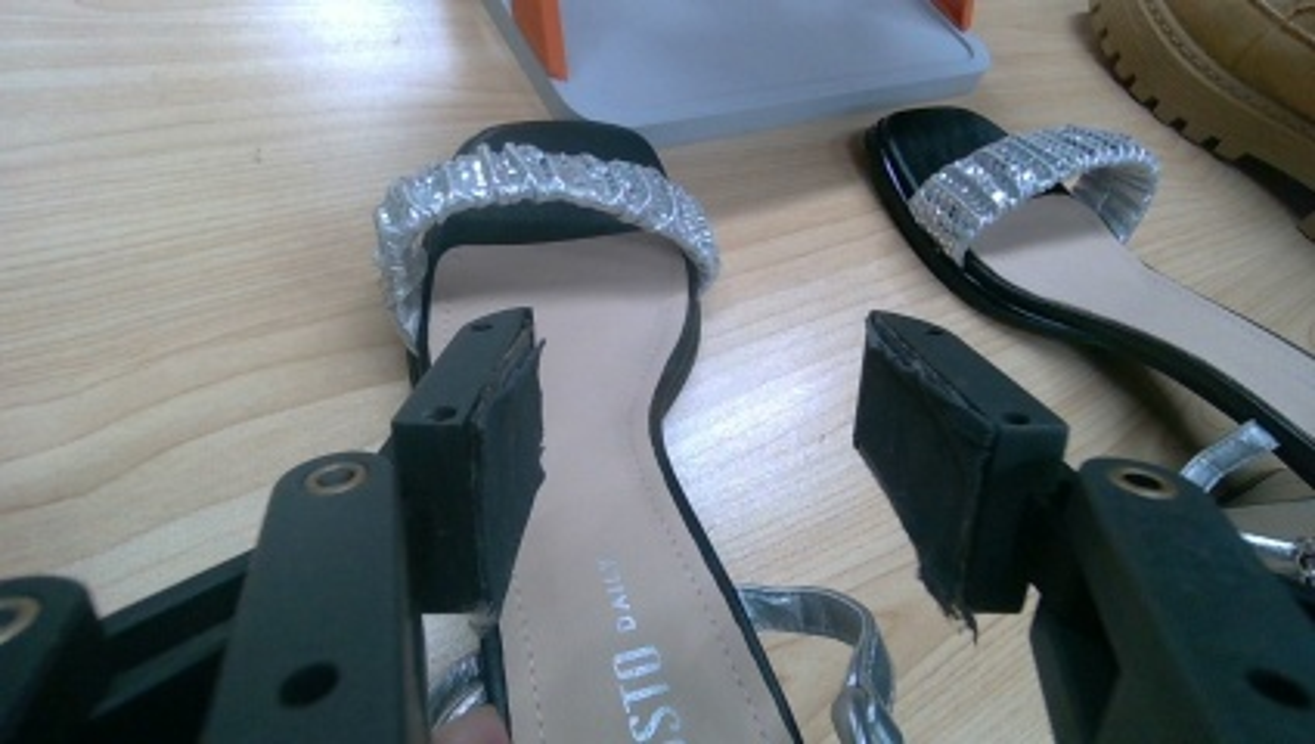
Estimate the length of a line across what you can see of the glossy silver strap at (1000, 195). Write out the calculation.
Actual size ~ 10.2 cm
Endpoints: (910, 208), (1159, 175)
Size in pixels = sqrt((1159 - 910)**2 + (208 - 175)**2) = 251 px
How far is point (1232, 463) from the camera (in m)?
0.21
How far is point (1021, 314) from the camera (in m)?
0.25
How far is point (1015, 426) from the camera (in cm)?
7.6
